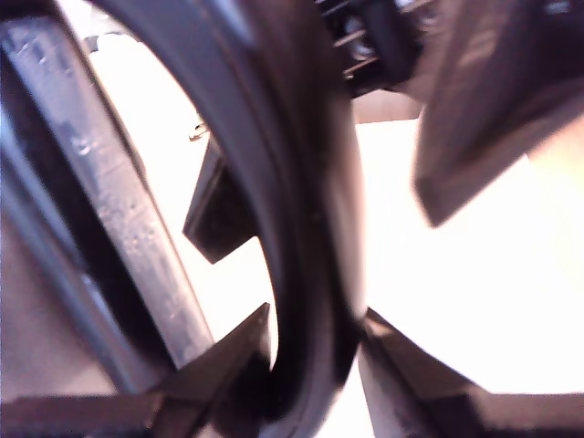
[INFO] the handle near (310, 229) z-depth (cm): 7.4
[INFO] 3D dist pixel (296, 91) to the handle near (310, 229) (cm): 2.4
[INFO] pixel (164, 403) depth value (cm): 6.0
